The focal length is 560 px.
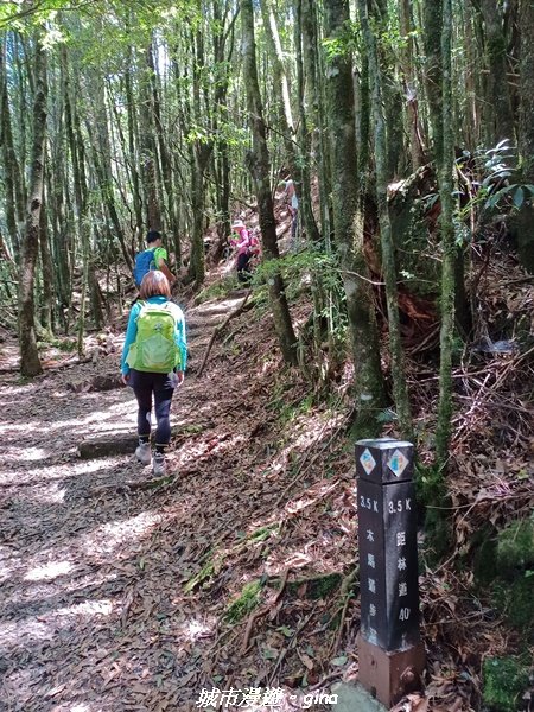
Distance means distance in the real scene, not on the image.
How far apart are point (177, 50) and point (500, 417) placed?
1308cm

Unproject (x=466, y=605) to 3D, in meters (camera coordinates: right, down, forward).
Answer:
(0.90, 1.13, 2.51)

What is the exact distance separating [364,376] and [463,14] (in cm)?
711

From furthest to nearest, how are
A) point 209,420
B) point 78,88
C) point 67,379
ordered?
point 78,88 → point 67,379 → point 209,420

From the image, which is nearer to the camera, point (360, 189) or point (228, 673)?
point (228, 673)

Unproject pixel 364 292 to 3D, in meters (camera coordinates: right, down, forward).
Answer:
(0.67, -0.43, 3.80)

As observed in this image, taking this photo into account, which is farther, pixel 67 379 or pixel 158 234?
pixel 67 379

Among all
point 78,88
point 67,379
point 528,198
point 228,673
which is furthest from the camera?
point 78,88

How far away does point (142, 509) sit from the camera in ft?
15.5

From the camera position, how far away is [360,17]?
3.13 m

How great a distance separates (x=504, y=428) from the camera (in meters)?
3.12

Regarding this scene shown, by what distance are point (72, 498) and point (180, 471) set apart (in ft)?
3.26

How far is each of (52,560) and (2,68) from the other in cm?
1213

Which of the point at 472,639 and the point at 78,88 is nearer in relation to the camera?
the point at 472,639

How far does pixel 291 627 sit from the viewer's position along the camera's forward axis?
9.55ft

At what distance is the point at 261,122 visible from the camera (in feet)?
17.9

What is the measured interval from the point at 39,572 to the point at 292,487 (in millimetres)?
1920

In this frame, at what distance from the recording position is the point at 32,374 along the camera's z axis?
31.0ft

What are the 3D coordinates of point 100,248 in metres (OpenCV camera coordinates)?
(-6.10, -3.93, 20.31)

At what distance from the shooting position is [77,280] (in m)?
21.8

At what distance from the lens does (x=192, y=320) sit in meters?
11.0

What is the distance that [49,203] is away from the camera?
17.4 meters

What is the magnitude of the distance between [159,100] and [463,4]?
860cm
